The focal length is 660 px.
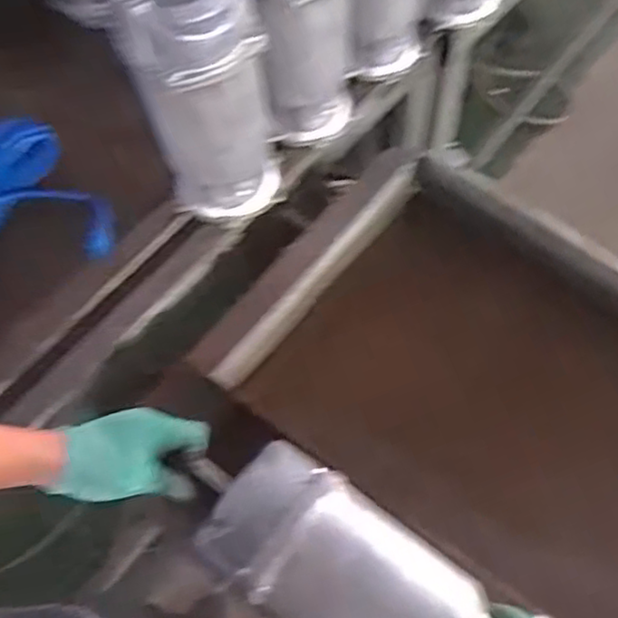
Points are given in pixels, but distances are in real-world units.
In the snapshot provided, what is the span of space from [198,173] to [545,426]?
2.618 ft

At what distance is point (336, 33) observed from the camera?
81.2 centimetres

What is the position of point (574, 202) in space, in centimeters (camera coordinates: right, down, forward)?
(91.9, -36.9, 221.7)

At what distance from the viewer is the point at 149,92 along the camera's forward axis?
0.706m

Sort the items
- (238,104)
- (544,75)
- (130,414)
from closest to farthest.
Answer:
1. (130,414)
2. (238,104)
3. (544,75)

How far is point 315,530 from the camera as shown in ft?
1.798

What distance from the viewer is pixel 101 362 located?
80.8 cm

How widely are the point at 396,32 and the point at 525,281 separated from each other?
16.79 inches

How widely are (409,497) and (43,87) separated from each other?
970mm

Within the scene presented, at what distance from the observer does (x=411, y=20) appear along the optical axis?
3.140 feet

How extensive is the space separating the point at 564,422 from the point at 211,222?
2.473 feet

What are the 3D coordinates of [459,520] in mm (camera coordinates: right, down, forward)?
(304, 427, 1284)

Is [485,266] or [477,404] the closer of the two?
[485,266]

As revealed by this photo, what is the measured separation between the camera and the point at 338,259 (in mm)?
881

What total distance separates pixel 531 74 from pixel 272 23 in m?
1.486

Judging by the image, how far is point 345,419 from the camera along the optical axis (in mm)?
1229

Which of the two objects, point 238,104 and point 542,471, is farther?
point 542,471

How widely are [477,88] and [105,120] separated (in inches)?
51.36

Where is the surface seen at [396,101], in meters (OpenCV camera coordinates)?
(0.137, -0.321, 1.024)

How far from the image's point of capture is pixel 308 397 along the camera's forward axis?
120.8 centimetres

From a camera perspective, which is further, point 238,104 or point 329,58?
point 329,58

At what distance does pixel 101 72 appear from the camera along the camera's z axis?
1092mm

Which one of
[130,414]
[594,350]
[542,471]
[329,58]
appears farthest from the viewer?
[542,471]
